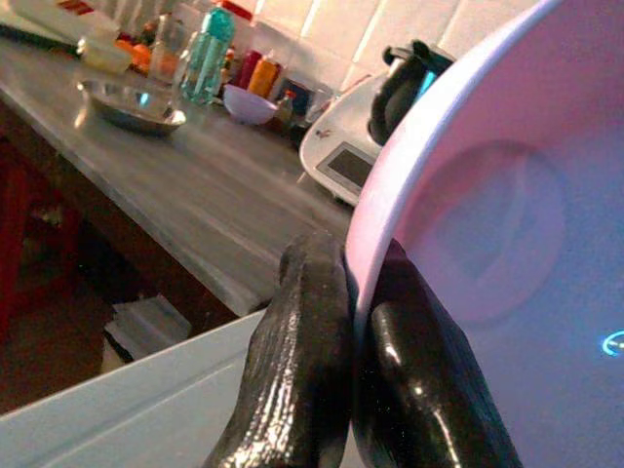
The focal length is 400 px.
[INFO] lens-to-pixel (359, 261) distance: 71 mm
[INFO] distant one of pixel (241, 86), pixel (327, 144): Pixel (241, 86)
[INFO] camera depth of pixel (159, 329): 884 mm
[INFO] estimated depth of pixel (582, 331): 141 mm
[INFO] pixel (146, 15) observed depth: 1314 mm
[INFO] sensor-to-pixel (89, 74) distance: 742 mm
